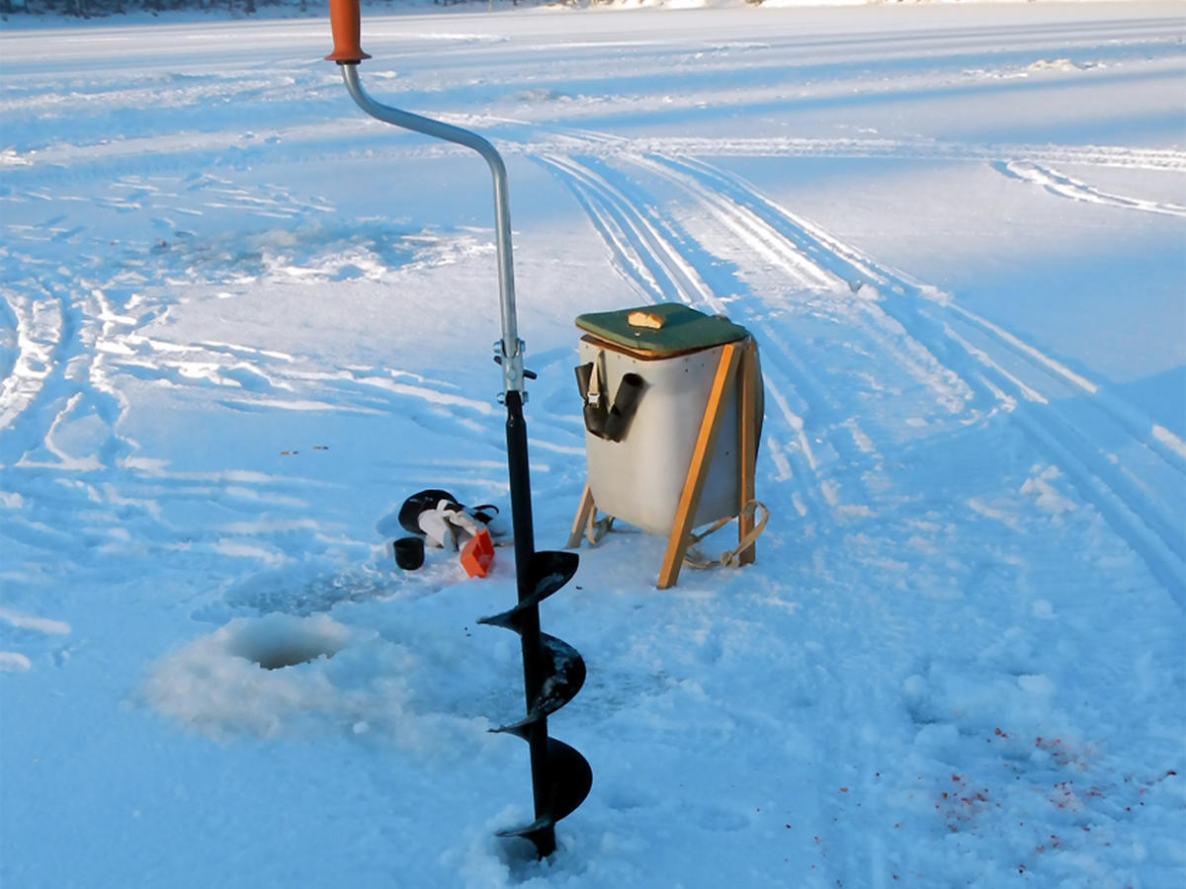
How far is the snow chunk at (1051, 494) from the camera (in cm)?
502.0
